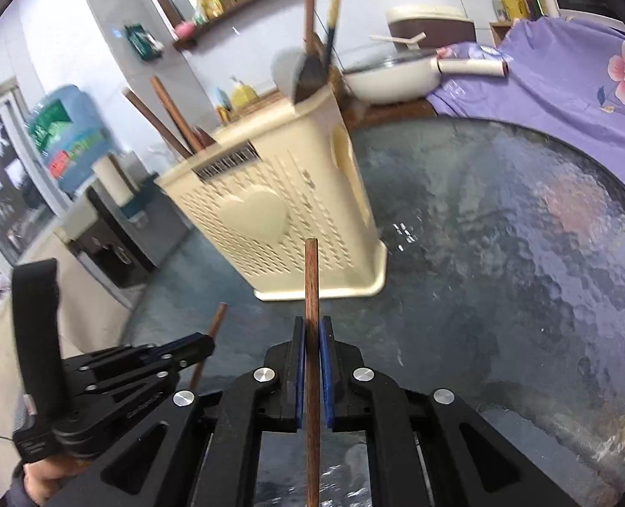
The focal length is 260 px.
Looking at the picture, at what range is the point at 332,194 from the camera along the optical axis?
0.15 m

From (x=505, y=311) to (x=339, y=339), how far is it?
131mm

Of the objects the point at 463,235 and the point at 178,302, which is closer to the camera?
the point at 463,235

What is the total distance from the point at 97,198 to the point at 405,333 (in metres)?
0.88

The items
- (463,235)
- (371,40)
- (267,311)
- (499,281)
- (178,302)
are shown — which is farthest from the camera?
(371,40)

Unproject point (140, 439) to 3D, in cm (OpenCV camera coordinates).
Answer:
(-4.3, 4.7, 4.2)

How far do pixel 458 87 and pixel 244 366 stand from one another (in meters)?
0.71

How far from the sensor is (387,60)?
1.652 ft

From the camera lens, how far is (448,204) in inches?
9.90

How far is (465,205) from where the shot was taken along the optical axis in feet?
0.79

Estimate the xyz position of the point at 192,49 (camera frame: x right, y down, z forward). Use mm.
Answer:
(-522, -901, 791)

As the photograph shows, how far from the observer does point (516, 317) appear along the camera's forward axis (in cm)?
14.0

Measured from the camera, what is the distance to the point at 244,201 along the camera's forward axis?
16.7cm

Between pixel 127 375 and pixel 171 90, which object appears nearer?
pixel 127 375

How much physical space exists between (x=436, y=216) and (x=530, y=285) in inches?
4.90

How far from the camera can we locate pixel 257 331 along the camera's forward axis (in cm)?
23.8

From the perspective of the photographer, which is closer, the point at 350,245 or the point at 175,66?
the point at 350,245

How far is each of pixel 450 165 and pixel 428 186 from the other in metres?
0.06

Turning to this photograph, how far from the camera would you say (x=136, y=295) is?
0.89m

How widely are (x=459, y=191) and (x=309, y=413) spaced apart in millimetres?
271

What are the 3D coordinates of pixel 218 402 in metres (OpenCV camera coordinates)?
(-0.029, 0.046, 0.067)

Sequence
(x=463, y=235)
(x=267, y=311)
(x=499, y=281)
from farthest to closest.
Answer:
1. (x=267, y=311)
2. (x=463, y=235)
3. (x=499, y=281)

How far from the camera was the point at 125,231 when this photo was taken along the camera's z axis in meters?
0.70
